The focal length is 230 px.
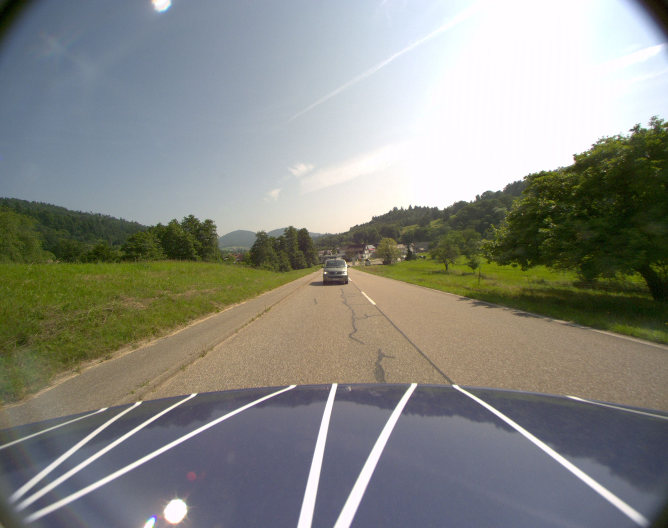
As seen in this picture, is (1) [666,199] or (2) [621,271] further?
(1) [666,199]

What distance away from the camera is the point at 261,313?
7.83m

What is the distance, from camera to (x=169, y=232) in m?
59.5

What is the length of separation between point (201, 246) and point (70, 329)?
6959 cm

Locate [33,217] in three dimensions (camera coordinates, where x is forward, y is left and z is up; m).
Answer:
(52.57, 67.60, 10.88)

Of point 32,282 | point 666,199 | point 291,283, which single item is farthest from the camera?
point 291,283

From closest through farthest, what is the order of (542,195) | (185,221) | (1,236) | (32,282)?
(32,282) < (542,195) < (1,236) < (185,221)

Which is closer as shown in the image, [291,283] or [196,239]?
[291,283]

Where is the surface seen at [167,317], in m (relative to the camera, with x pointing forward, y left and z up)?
(6.15, 4.39, -1.33)

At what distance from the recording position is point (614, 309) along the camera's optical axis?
689 cm

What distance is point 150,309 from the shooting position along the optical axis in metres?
6.19

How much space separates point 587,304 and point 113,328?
1342 centimetres

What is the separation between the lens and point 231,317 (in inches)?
297

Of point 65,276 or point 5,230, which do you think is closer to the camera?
point 65,276

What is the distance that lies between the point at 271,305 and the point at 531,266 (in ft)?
35.2

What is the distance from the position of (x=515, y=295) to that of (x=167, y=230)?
230 feet

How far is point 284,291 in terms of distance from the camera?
14.0 m

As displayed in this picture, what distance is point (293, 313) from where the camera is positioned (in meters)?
8.07

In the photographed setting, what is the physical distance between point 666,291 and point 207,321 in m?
14.6

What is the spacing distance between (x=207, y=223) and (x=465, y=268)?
74.8 metres

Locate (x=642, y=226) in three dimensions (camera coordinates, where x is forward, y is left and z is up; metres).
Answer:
(6.68, -8.75, 1.14)

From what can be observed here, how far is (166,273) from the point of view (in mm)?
9683

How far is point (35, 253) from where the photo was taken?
53.0 meters
